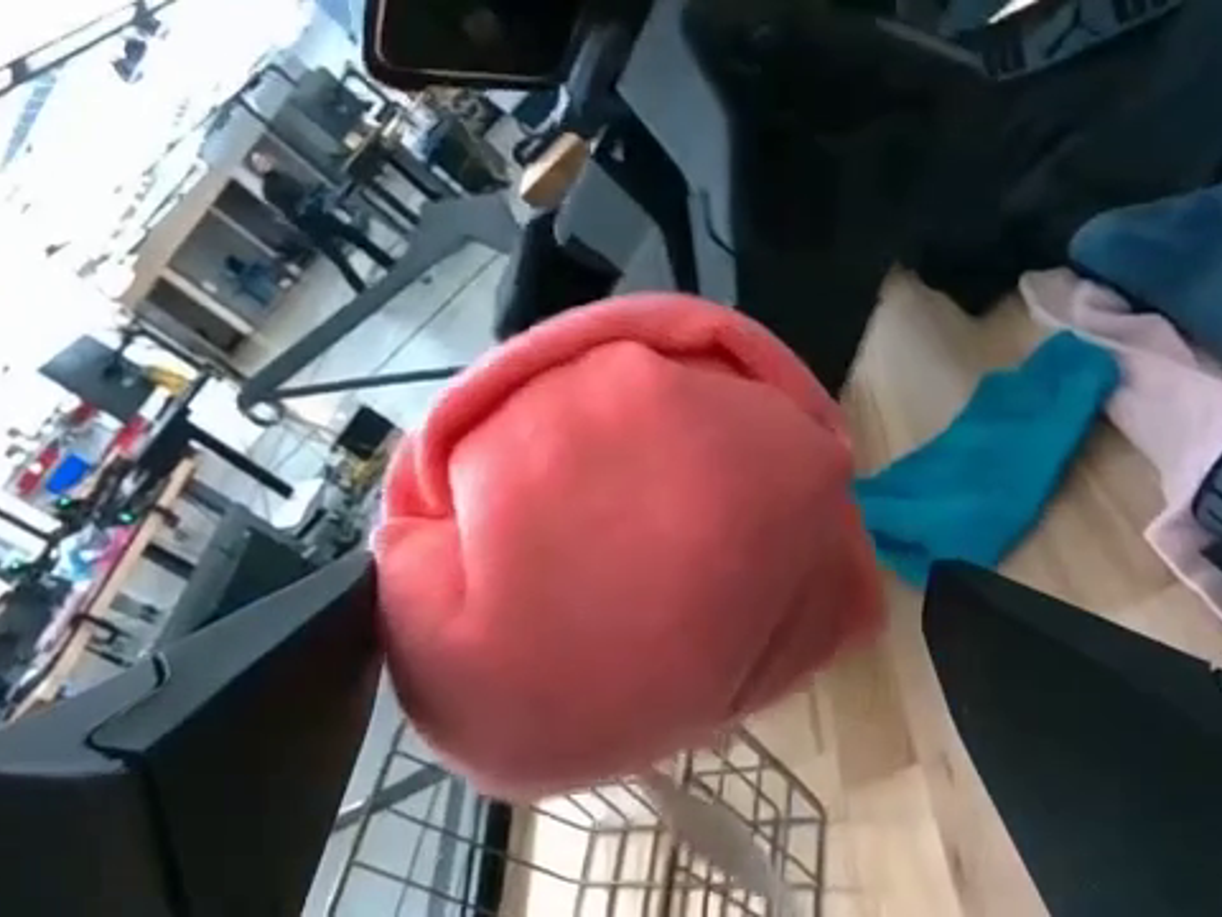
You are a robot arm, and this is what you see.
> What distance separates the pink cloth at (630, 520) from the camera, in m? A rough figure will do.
~0.09 m
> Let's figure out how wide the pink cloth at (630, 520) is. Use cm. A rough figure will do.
~6 cm
